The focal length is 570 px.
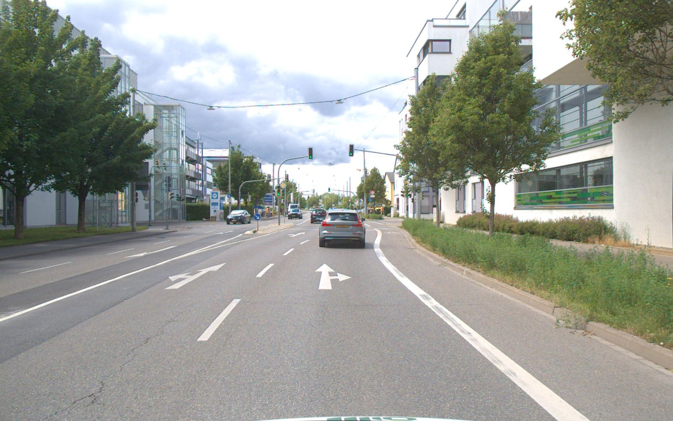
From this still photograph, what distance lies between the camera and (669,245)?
799 inches

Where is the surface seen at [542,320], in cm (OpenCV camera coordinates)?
(286, 154, 807)

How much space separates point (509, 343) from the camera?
6.64 metres

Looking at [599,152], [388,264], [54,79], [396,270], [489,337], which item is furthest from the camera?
[54,79]

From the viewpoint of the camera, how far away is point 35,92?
96.1 feet

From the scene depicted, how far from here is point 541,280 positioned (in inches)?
399

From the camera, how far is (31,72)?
2400 centimetres

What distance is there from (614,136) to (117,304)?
850 inches

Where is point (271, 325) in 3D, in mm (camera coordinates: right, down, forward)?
(-932, 1490, 7497)

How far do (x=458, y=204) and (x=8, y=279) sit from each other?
42230 mm

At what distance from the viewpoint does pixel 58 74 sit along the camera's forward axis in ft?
116

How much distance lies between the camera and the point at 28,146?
87.3 feet

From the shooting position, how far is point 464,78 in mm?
17701

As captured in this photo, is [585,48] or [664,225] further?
[664,225]

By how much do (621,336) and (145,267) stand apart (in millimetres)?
11942

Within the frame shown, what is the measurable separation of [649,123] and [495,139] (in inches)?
331

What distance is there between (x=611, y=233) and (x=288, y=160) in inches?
1165

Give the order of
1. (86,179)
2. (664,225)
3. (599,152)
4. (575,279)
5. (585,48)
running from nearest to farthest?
(585,48)
(575,279)
(664,225)
(599,152)
(86,179)

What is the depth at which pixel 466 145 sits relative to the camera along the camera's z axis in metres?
19.7

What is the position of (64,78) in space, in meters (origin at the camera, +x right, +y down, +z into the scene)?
(-15.44, -6.79, 31.46)

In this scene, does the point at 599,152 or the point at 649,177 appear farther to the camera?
the point at 599,152

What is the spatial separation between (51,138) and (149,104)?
160ft

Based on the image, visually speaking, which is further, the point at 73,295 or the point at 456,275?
the point at 456,275
